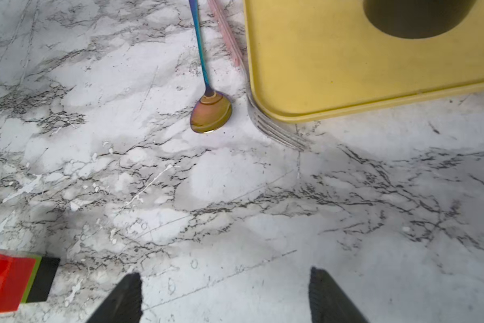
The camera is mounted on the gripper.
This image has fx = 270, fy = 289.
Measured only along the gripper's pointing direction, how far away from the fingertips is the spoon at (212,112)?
Roughly 162 mm

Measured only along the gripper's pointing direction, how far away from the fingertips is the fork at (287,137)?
Roughly 134 mm

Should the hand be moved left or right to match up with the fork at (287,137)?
Right

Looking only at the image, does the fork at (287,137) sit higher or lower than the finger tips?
Higher

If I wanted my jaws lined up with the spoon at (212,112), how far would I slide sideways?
Left by 11 mm

